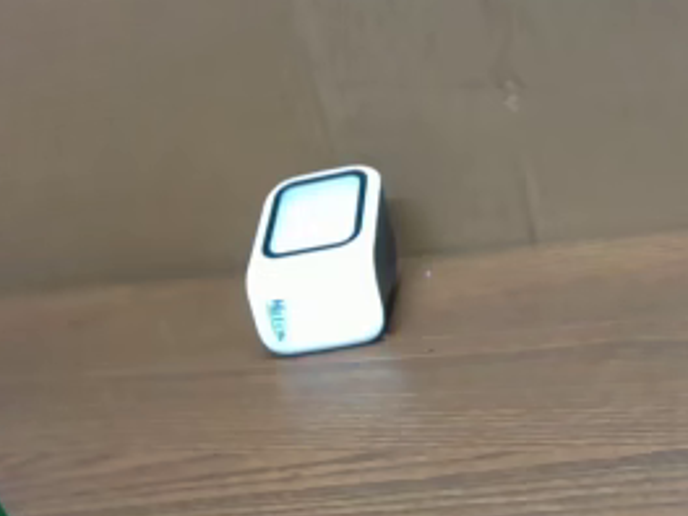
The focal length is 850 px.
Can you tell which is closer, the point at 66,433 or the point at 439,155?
the point at 66,433

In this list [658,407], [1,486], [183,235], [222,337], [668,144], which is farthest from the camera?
[183,235]

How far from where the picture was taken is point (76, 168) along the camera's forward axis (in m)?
0.812

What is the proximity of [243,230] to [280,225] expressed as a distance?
0.536 ft

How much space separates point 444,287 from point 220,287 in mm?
225

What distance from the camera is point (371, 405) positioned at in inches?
19.76

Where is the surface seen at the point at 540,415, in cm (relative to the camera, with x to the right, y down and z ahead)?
(10.6, 8.5, 44.3)

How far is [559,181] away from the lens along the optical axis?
24.73 inches

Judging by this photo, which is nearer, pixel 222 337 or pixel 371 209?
pixel 371 209

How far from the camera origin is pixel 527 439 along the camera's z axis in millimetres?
427

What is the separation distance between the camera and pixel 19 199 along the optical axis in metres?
0.863

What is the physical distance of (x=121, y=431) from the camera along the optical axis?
1.839 feet

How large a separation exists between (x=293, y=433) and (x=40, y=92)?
0.451 m

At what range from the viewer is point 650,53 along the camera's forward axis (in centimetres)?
56.1

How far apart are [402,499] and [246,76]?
1.315 feet

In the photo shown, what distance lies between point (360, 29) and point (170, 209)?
26.0 centimetres

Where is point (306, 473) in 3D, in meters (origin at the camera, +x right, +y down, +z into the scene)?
(-0.019, 0.116, 0.458)

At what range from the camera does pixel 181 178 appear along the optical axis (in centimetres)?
76.9

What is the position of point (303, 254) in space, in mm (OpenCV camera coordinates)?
(-26, -2, 579)

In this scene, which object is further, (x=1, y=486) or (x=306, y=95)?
(x=306, y=95)

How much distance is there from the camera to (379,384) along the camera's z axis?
522 millimetres

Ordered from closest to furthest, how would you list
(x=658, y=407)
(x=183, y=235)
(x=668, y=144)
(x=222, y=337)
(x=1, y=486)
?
(x=658, y=407)
(x=1, y=486)
(x=668, y=144)
(x=222, y=337)
(x=183, y=235)

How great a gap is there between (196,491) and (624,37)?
0.399m
